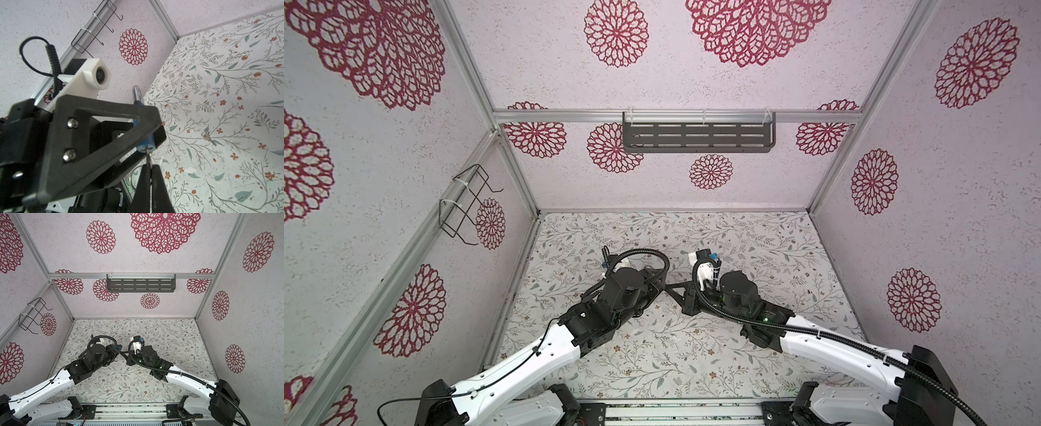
camera to pixel (159, 128) longer than camera to the loose key near (208, 138)? (yes/no)
no

camera to pixel (162, 115) longer than camera to pixel (127, 54)? (yes/no)
no

camera to pixel (92, 178) longer than camera to pixel (125, 61)? (yes/no)
no

